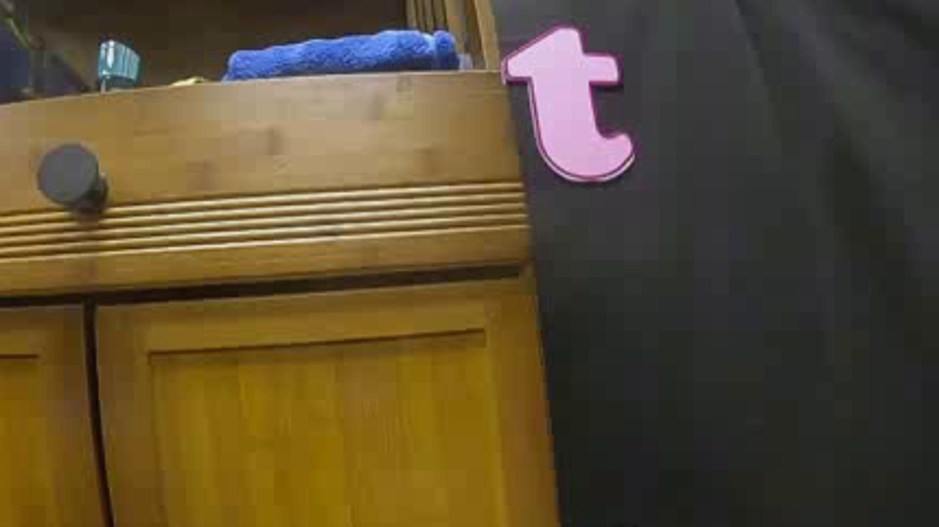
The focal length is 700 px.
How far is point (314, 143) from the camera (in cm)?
42.0
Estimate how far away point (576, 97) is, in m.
0.990
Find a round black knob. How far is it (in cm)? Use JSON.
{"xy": [68, 173], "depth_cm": 35.9}
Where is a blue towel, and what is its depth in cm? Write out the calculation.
Pixel: (399, 49)
Edge pixels: (229, 59), (457, 47)
Apparent span = √((457 - 229)² + (59 - 47)²) = 228 px
Actual span ≈ 16.3 cm
Depth = focal length × actual span / apparent span = 700 × 16.3 / 228 = 50.0 cm
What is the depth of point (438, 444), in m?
0.396
